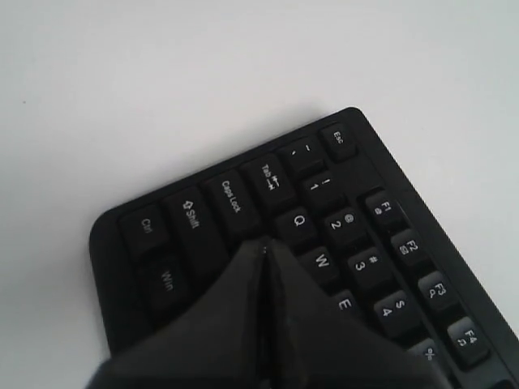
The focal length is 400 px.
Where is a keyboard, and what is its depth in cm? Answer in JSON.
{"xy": [323, 188], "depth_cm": 17.7}
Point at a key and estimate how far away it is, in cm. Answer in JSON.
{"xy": [143, 227], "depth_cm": 17.0}
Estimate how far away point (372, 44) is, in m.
0.239
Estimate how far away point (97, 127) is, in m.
0.208
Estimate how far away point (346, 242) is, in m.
0.167
